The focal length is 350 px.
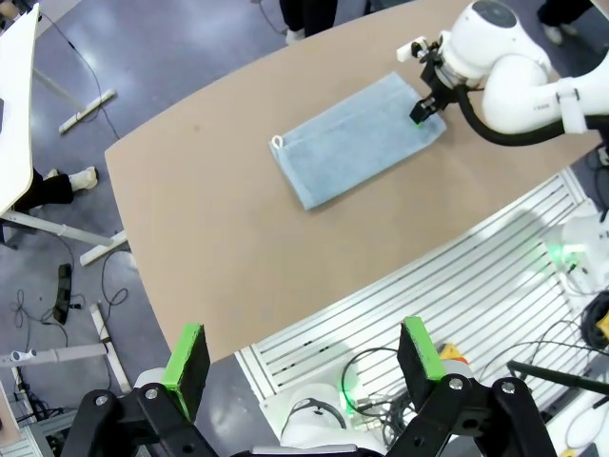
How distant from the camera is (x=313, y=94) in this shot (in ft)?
2.45

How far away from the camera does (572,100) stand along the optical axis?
1.027ft

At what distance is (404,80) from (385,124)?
13.5cm

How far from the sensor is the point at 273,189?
2.344 feet

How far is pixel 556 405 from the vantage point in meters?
0.66

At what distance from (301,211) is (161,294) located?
1.153 ft

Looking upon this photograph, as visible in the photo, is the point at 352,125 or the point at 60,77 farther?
the point at 60,77

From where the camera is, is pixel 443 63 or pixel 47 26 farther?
pixel 47 26

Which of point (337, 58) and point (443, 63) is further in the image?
point (337, 58)

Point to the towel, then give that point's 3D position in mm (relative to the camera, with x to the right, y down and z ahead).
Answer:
(356,142), at (112, -197, 714)

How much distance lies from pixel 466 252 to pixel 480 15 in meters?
0.56

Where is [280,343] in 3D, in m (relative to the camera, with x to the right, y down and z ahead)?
(-0.056, 0.256, 0.787)

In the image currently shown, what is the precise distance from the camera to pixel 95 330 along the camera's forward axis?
162.6 centimetres

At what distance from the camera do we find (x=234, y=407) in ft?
4.90

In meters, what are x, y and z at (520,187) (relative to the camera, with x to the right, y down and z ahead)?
(0.478, -0.105, 0.656)

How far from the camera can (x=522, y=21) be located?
169.1 cm

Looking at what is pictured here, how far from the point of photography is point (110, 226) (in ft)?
5.66

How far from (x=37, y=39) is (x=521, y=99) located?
386.7cm
